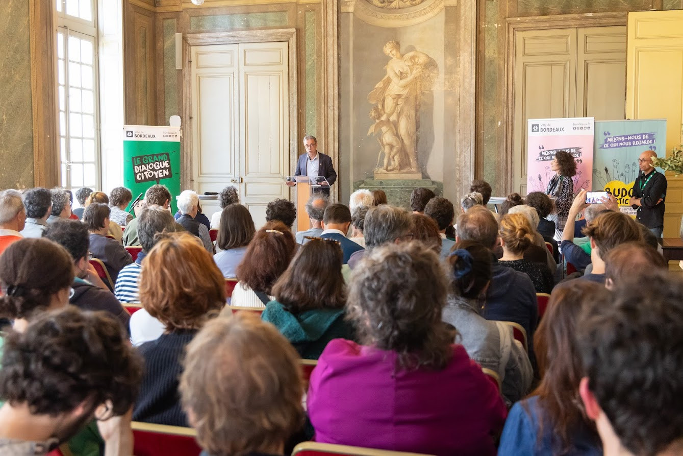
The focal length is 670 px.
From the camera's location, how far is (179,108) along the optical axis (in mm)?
10641

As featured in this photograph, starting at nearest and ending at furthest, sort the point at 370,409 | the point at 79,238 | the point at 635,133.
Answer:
the point at 370,409, the point at 79,238, the point at 635,133

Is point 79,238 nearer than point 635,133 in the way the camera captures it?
Yes

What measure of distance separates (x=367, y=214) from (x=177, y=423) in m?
2.21

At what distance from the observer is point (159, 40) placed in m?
10.6

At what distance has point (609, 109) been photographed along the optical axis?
923cm

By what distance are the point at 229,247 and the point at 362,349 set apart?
2.56m

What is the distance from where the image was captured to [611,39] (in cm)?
912

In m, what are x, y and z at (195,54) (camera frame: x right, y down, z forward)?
(-2.30, -2.73, 10.58)

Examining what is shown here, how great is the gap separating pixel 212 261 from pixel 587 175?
23.0 feet

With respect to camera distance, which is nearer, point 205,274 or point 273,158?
point 205,274

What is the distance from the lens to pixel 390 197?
1002cm

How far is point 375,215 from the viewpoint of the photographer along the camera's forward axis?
3.83 meters

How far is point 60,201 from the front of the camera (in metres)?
5.45

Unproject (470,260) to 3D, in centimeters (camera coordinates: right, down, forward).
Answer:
(49, 12, 254)

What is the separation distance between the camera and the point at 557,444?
1.44 m

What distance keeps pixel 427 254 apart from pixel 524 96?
800 centimetres

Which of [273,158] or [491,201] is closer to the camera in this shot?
[491,201]

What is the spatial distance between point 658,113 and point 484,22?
2636mm

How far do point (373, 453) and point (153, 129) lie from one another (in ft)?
26.9

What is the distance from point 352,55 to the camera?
33.1 ft

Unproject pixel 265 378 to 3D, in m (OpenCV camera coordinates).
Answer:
(-0.13, 0.25, 1.14)

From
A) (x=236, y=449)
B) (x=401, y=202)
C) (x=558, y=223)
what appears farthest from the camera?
(x=401, y=202)
